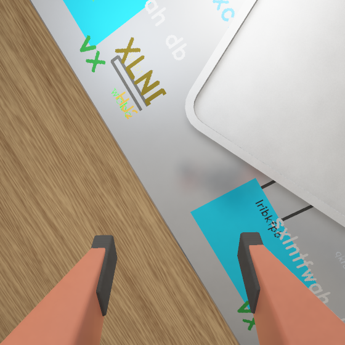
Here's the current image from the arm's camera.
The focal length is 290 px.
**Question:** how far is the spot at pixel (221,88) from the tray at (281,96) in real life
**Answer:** Approximately 4.7 centimeters.

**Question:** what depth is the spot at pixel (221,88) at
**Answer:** Approximately 23.5 centimeters.

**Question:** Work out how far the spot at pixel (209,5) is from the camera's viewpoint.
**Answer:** Approximately 22.8 centimeters.

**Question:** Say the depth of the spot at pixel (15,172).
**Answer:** Approximately 123.5 centimeters.

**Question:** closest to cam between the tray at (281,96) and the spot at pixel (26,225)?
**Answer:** The tray at (281,96).

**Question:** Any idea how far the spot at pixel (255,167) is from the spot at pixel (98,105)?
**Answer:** Approximately 14.9 centimeters.

